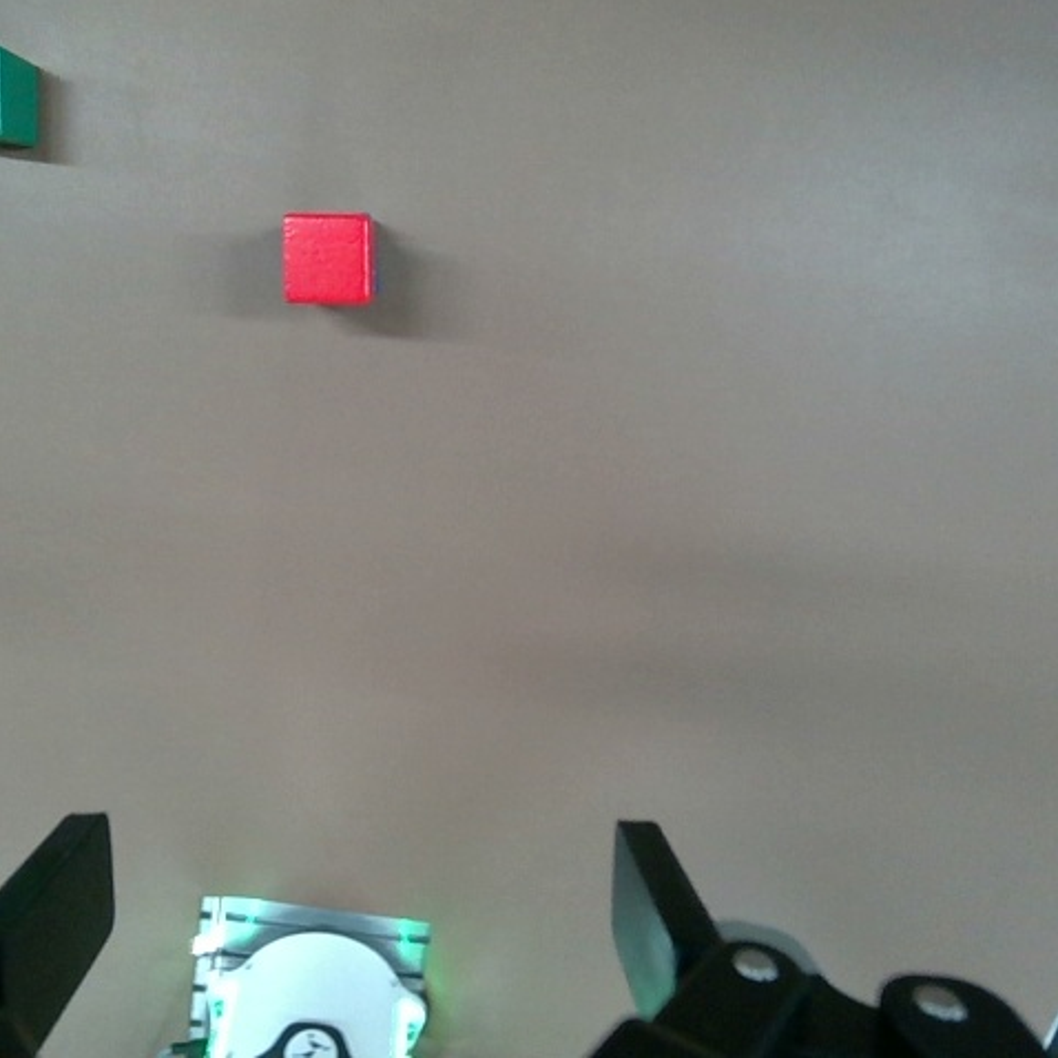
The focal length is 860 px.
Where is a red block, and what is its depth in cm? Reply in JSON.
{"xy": [326, 244], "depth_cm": 51.6}
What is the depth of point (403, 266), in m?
0.582
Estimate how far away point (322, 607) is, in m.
0.648
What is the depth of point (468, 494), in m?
0.626
